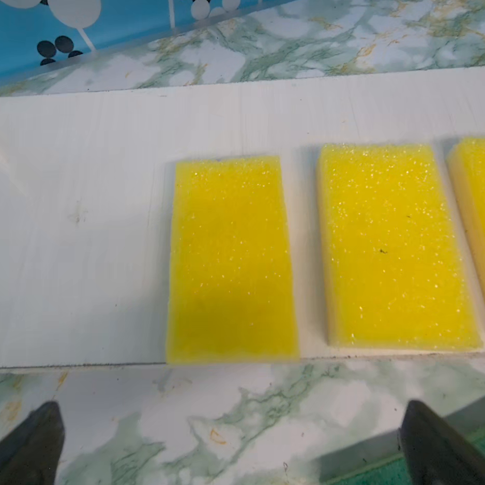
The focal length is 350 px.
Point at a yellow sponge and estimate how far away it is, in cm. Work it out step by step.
Position in the image: (230, 320)
Edges: (225, 160), (232, 361)
Apparent size = sqrt((232 - 225)**2 + (361 - 160)**2) = 201 px
Real size ~ 11.2 cm
Depth = focal length * real size / apparent size = 350 * 11.2 / 201 = 19.5 cm
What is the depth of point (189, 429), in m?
0.234
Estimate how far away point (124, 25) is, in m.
0.430
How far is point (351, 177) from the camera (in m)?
0.211
